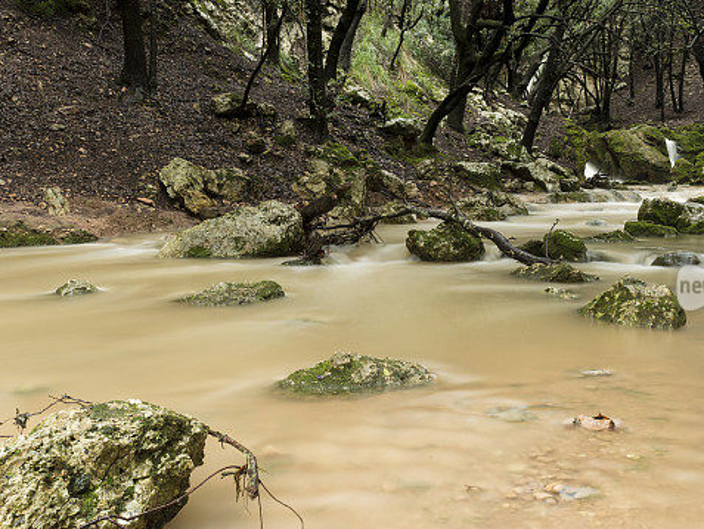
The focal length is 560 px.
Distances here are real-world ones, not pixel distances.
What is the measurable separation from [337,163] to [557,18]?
6.02 m

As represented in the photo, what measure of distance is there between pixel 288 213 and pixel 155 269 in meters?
2.41

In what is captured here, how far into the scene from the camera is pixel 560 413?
9.21 feet

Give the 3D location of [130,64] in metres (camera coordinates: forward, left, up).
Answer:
(14.62, 5.32, 4.86)

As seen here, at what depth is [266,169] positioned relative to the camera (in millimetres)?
13953

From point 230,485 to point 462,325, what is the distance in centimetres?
310

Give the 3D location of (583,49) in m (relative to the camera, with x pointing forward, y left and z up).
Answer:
(10.08, -4.28, 3.95)

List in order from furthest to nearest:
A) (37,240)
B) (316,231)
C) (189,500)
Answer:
(37,240)
(316,231)
(189,500)

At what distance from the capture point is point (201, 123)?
48.3 ft

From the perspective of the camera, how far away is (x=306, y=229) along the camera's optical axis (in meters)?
9.59

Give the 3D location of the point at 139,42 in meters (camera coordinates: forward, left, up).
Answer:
(14.44, 5.04, 5.34)

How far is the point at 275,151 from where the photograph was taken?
14.5 metres

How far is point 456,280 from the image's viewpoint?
733 cm

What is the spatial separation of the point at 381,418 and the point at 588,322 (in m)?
2.66

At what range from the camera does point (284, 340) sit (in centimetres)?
465

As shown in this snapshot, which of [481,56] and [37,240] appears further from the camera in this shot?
[481,56]

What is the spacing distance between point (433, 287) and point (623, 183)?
1763 cm

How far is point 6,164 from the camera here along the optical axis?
11.8m

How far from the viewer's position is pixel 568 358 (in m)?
3.81

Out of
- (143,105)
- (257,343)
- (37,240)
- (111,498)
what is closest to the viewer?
(111,498)

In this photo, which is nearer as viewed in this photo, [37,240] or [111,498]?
[111,498]

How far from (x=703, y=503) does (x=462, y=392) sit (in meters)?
1.49

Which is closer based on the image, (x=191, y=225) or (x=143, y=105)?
(x=191, y=225)
